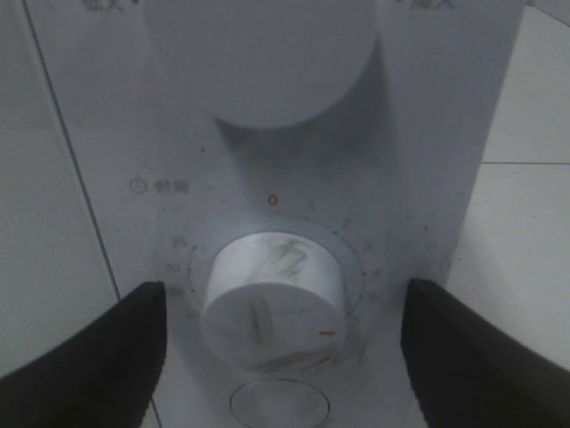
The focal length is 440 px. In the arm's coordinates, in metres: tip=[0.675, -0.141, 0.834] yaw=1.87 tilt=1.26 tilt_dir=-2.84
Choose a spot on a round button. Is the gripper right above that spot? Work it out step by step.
Round button: pixel (280, 407)
Spot straight below the gripper: (285, 312)
Error right in the image ≈ 0.000 m
Error up in the image ≈ 0.002 m
Image right, in the arm's axes = (cos(yaw), sin(yaw)) = (cos(1.87), sin(1.87)) = (-0.295, 0.956)
Image up, in the arm's axes = (-sin(yaw), cos(yaw)) = (-0.956, -0.295)
Move = error right × image right + error up × image up = 0.000 × (-0.295, 0.956) + 0.002 × (-0.956, -0.295) = (-0.002, -0.001) m
New position = tip + move = (0.675, -0.141) + (-0.002, -0.001) = (0.673, -0.142) m
Length of the move = √((-0.002)² + (-0.001)²) = 0.002 m
Lined up (within 0.02 m)? 0.002 < 0.02, so yes
